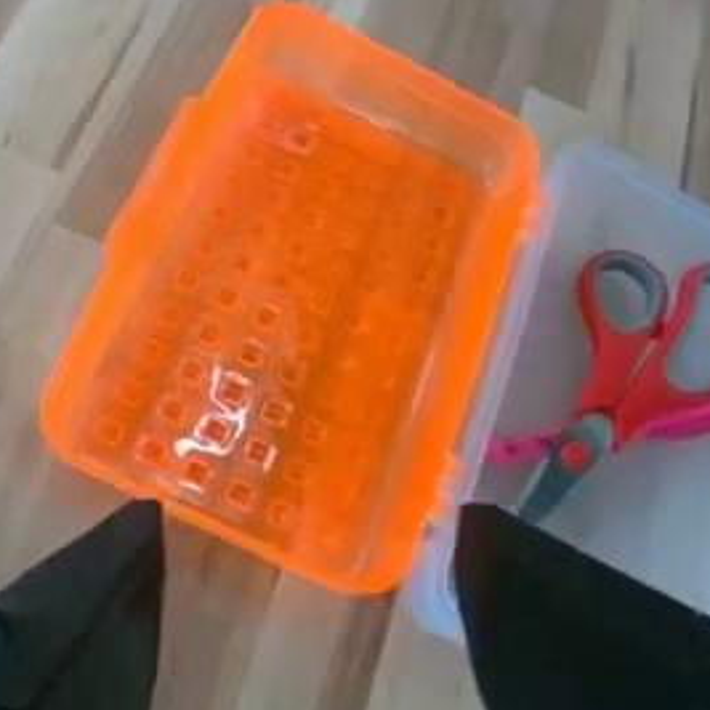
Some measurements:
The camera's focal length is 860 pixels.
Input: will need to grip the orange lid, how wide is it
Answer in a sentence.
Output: The estimated width of the orange lid is 14.5cm.
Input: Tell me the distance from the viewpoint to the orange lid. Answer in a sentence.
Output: Looking through the camera, the orange lid is about 32.8cm away.
